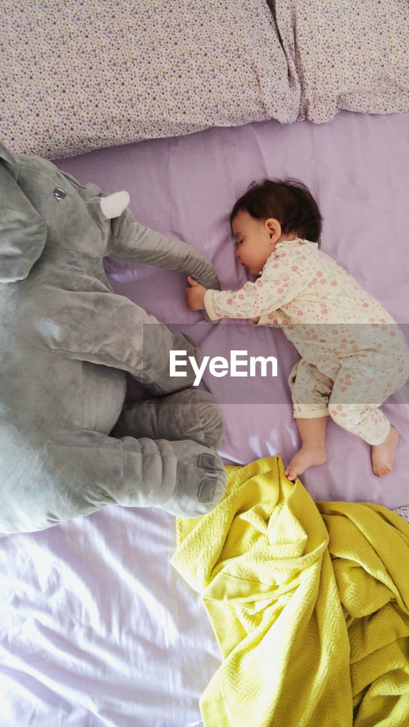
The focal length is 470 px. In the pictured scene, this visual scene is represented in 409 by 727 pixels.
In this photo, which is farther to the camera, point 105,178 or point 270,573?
point 105,178

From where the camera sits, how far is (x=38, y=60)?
3.13 ft

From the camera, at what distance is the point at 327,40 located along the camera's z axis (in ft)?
3.53

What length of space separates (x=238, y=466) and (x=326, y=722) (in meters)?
0.47

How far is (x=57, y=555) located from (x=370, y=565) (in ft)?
2.02

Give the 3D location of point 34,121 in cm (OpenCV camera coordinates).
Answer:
(-35, -49, 97)

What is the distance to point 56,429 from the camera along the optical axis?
723mm

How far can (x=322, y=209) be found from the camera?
1138mm

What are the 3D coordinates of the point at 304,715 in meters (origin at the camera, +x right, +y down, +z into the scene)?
(0.17, 0.60, 0.80)

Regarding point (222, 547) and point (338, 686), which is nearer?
point (338, 686)

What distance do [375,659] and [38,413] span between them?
0.73m

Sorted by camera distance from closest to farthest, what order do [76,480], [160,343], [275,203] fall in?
[76,480] → [160,343] → [275,203]

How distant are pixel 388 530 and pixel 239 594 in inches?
12.7

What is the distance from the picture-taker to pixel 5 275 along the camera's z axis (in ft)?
2.35

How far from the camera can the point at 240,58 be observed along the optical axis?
3.42 feet

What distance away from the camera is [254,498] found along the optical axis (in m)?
1.00

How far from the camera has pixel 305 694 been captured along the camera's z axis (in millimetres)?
826

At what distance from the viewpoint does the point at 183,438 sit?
904 millimetres

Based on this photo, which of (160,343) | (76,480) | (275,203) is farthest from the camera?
(275,203)

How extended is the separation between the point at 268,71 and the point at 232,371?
2.21 ft

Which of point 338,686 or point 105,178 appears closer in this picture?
point 338,686

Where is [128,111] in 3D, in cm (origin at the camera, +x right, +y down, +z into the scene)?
(-16, -54, 101)

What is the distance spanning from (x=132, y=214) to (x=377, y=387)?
2.04ft
